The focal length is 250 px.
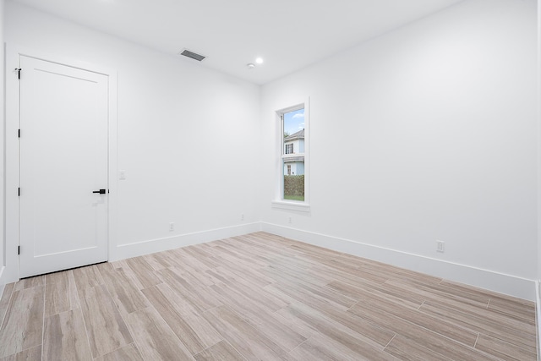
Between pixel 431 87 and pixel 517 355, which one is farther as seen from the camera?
pixel 431 87

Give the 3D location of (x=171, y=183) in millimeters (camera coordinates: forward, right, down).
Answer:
(3760, -1516, 52)

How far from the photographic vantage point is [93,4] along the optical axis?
8.66ft

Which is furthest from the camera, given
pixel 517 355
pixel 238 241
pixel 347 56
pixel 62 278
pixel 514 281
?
pixel 238 241

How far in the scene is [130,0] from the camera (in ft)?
8.47

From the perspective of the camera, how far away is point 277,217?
15.1 ft

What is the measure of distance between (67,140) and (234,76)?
2778 mm

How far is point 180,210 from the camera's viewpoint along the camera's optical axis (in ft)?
12.7

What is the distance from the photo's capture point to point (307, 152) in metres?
4.08

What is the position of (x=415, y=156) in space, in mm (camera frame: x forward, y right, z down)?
(2891, 1702, -278)

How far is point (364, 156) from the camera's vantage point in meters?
3.37

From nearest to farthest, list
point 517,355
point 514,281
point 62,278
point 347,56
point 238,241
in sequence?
1. point 517,355
2. point 514,281
3. point 62,278
4. point 347,56
5. point 238,241

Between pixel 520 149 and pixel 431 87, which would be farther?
pixel 431 87

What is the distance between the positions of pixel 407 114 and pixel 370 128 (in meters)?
0.47

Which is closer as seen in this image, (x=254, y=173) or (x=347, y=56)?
(x=347, y=56)

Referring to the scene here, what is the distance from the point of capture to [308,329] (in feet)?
5.82

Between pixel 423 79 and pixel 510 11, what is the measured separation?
0.83 metres

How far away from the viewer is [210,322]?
6.09 ft

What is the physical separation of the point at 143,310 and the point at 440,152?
329 cm

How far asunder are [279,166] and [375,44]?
2.47 m

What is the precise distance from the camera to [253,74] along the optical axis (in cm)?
445

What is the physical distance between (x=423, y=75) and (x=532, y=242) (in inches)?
76.9

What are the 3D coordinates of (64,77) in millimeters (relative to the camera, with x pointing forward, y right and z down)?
(2869, -2398, -1201)
